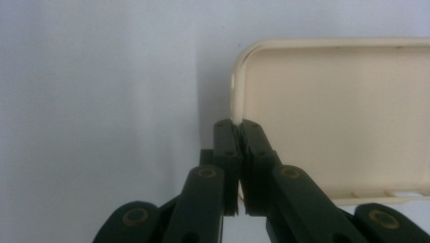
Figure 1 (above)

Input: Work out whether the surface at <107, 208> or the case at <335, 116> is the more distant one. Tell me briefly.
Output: The surface at <107, 208>, it's more distant.
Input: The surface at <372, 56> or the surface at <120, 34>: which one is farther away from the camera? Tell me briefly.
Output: The surface at <120, 34> is more distant.
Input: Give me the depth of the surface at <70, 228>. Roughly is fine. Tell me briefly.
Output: Depth: 119 mm.
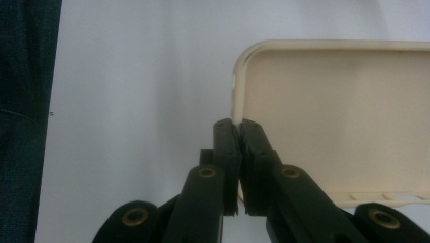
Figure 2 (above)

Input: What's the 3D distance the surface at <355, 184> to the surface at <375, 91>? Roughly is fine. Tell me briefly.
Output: I get 45 mm.
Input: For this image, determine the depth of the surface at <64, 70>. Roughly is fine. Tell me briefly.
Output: 179 mm from the camera.
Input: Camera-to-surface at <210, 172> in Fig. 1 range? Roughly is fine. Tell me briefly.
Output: Its depth is about 68 mm.
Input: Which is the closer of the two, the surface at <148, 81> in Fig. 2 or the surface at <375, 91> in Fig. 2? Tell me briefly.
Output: The surface at <375, 91> in Fig. 2 is the nearer one.
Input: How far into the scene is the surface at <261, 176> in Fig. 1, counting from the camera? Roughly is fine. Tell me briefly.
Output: I'd say 69 mm.
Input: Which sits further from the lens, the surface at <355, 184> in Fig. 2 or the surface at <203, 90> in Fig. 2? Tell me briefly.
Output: The surface at <203, 90> in Fig. 2 is further.
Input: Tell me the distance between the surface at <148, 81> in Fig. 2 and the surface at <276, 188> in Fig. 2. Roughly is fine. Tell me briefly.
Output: Estimated: 160 mm.
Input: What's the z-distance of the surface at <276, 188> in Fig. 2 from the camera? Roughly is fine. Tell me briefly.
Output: About 62 mm.
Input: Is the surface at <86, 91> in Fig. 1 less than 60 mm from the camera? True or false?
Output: false
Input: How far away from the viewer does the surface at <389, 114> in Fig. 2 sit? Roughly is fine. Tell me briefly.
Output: The depth is 98 mm.
